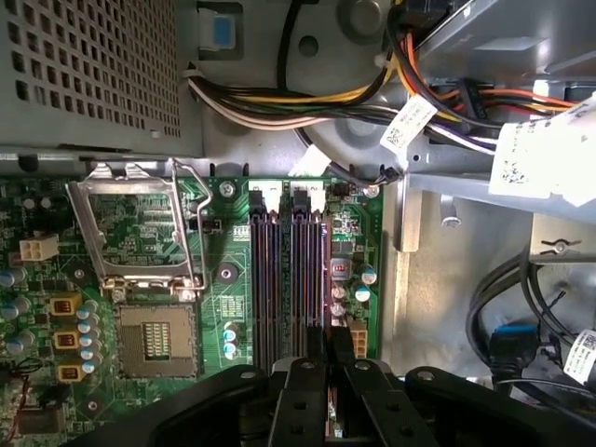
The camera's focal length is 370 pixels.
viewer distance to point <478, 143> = 16.6 cm.
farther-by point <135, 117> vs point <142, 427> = 2.4 cm.
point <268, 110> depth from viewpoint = 17.2 cm.
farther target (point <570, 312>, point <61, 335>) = Point <570, 312>.
